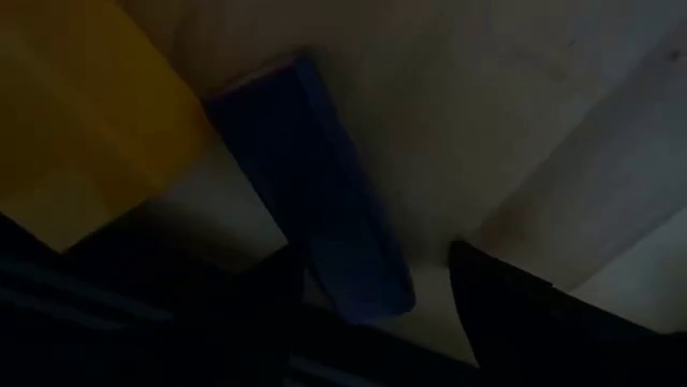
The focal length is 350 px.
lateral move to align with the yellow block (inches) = 2.1 left
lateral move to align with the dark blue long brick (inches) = 0.6 left
